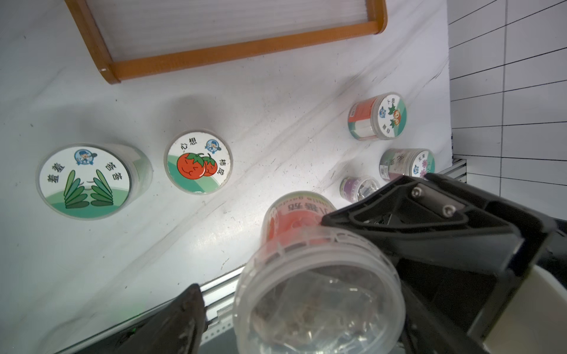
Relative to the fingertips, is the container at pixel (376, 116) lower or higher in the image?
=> higher
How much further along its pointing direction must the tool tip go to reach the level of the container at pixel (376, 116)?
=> 31.6 cm
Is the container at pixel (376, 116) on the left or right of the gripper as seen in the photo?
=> right
